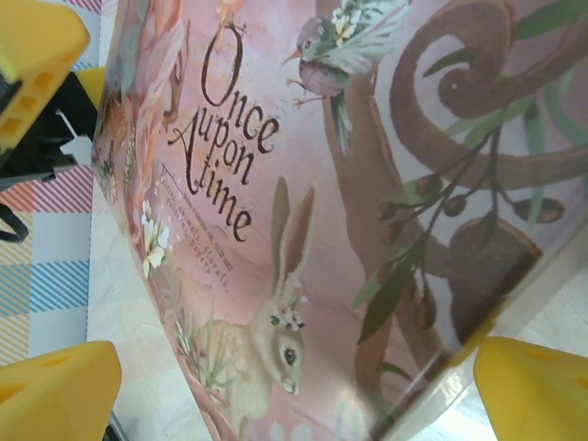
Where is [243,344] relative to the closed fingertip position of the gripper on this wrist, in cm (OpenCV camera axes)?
(-1.6, 0.2, 1.5)

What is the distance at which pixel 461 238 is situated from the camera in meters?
0.063

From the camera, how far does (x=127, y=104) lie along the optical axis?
192mm

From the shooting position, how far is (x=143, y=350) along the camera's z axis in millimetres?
409

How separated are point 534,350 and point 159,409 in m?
0.389

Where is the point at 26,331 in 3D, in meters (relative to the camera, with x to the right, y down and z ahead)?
(-0.453, 0.188, 0.615)

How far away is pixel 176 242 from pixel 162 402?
298 millimetres

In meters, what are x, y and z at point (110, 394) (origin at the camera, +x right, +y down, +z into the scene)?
(-0.046, 0.044, 0.091)

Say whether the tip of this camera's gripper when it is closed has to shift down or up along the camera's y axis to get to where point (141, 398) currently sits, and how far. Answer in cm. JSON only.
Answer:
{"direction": "down", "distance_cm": 16.8}

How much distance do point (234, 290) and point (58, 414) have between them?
0.053 meters

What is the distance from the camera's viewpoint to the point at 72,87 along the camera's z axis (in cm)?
24.7

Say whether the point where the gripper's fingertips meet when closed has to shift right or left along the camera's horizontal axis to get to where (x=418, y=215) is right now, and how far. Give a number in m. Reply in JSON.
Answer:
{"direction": "right", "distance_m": 0.023}

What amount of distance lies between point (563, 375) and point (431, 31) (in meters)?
0.070

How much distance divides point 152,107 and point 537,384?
17.0 centimetres

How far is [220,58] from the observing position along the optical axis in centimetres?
12.1

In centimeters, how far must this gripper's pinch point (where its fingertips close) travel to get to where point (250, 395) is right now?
2.4

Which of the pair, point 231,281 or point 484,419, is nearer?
point 231,281

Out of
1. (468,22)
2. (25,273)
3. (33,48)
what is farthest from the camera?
(25,273)

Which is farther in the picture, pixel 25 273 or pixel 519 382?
pixel 25 273

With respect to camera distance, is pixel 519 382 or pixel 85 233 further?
pixel 85 233

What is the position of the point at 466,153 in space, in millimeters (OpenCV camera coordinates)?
(30, -12, 62)

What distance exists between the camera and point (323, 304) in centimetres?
8.4

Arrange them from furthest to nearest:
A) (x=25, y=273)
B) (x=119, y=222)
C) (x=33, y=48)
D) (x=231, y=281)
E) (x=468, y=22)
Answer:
1. (x=25, y=273)
2. (x=119, y=222)
3. (x=33, y=48)
4. (x=231, y=281)
5. (x=468, y=22)

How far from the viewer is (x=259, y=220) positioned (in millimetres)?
103

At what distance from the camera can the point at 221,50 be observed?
0.120 m

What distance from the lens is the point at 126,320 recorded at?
0.456 m

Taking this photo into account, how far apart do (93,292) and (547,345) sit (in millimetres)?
624
